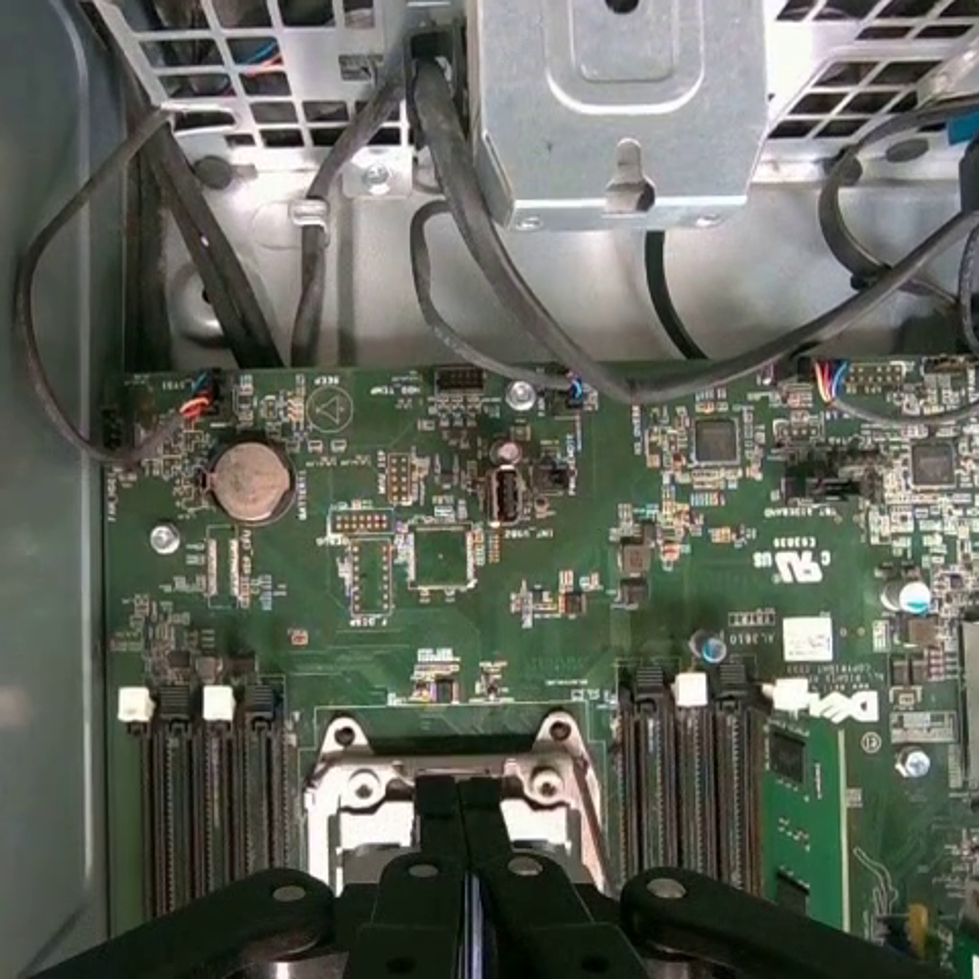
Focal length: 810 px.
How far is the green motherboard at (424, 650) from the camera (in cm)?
21.3
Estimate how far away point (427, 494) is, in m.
0.214
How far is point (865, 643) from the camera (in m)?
0.212
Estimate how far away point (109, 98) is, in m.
0.218
